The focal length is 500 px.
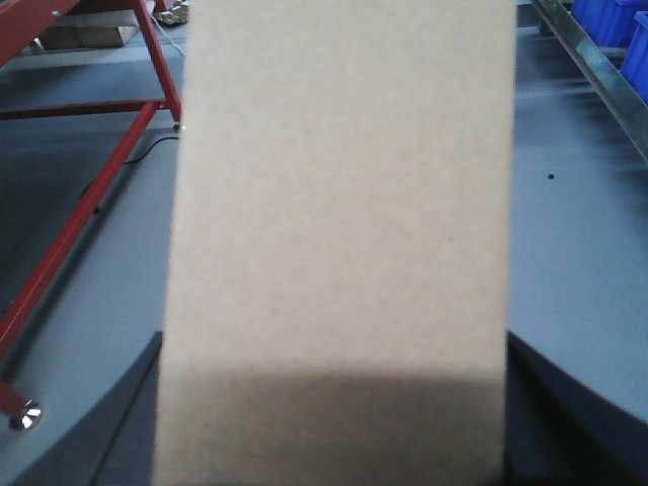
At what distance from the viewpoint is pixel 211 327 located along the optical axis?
7.7 cm

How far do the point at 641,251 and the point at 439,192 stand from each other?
4.420 feet

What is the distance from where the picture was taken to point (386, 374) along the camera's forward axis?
0.076 m

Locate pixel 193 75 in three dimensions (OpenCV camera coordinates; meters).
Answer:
(-0.021, -0.024, 0.080)

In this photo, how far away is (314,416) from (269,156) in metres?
0.041

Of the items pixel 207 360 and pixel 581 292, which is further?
pixel 581 292

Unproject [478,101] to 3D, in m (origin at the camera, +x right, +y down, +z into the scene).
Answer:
(0.024, -0.020, 0.079)

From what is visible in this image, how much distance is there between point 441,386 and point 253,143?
1.87 inches

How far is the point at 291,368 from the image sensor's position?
7.6cm

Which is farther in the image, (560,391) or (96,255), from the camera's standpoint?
(96,255)

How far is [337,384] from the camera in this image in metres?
0.076

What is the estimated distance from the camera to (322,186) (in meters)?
0.078

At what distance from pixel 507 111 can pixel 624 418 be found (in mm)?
49

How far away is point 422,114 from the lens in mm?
79

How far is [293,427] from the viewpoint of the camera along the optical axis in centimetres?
7.6

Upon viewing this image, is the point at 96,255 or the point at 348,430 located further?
the point at 96,255

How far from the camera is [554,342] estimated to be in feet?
3.506

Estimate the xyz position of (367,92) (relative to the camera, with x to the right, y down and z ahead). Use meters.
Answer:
(0.007, -0.021, 0.079)

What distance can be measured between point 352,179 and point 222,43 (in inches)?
1.22

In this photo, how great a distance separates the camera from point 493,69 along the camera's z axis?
0.079 m
